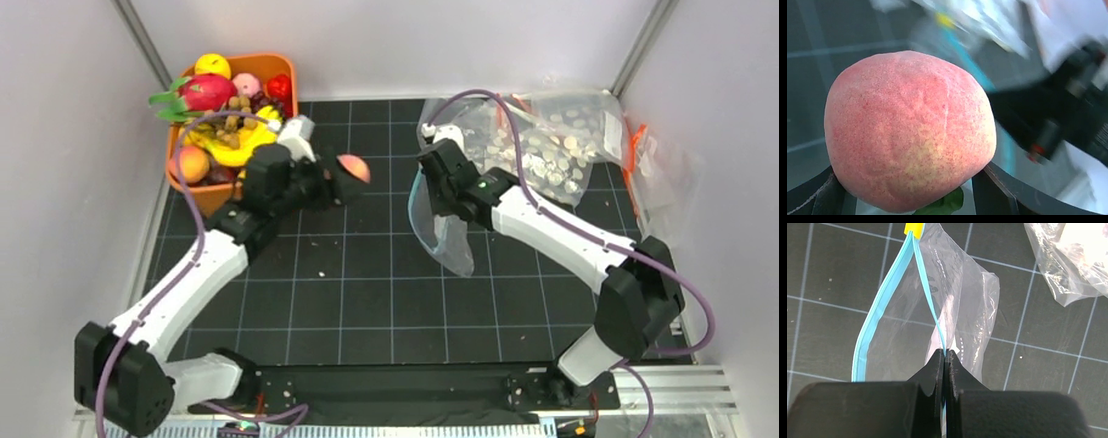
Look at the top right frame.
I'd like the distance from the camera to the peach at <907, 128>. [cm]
Approx. 9.3 centimeters.
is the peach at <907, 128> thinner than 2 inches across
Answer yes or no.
No.
